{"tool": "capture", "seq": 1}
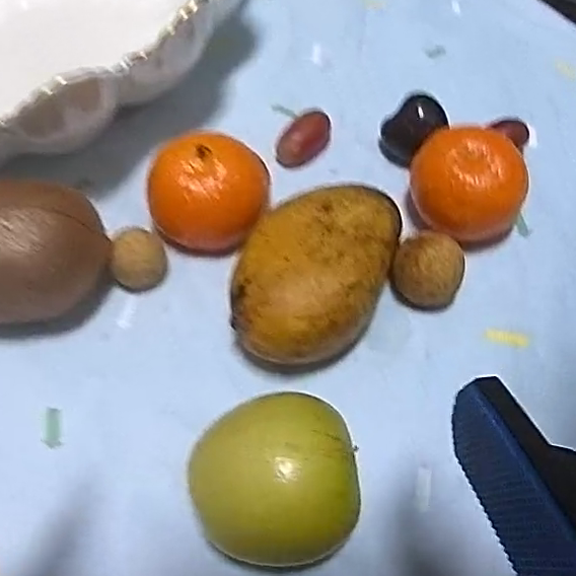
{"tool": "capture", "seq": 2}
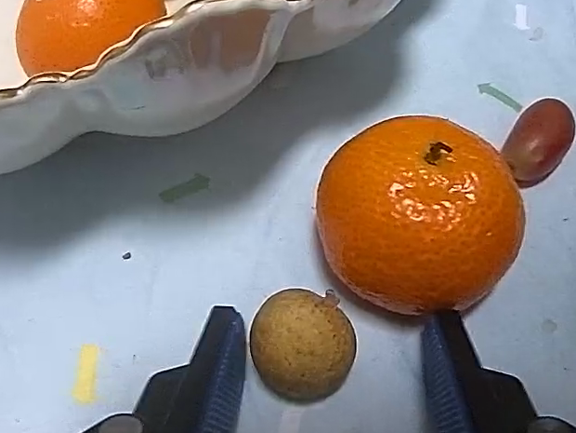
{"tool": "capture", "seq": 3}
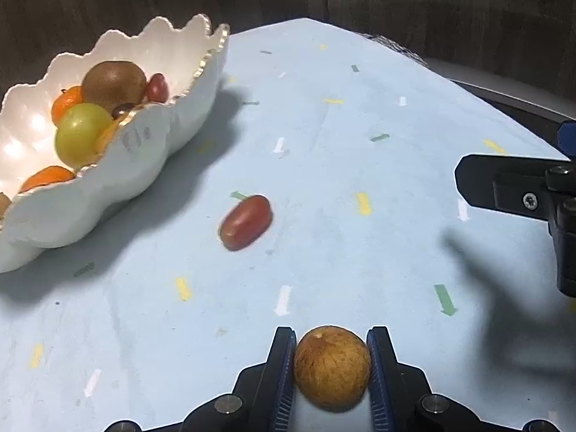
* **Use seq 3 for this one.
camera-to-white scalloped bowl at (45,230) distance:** 12.7cm
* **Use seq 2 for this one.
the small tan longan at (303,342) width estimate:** 2.2cm
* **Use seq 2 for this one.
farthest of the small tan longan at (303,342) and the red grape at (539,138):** The red grape
